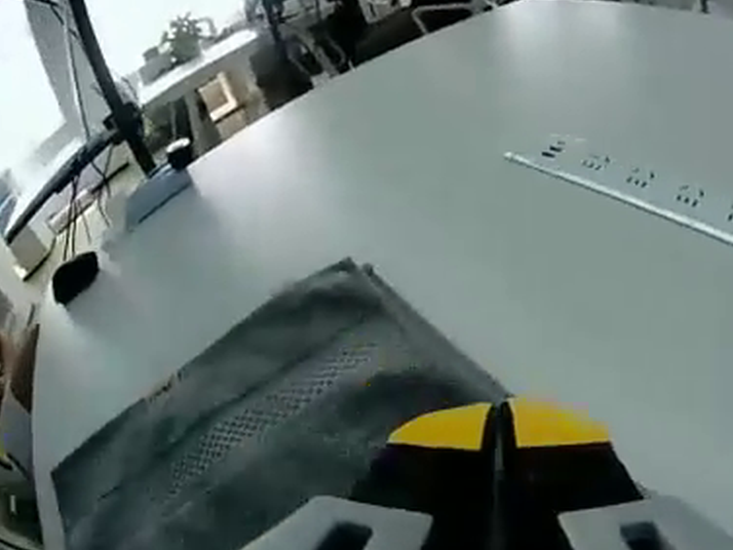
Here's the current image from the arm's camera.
is point 638,121 behind point 164,283 depth-wise
1: No
2: Yes
1

Looking at this photo, what's the depth of point 303,28?
1: 190.8cm
2: 323.8cm
1

Please report the distance between the lens and point 231,49.
1: 381.6cm
2: 183.6cm
2

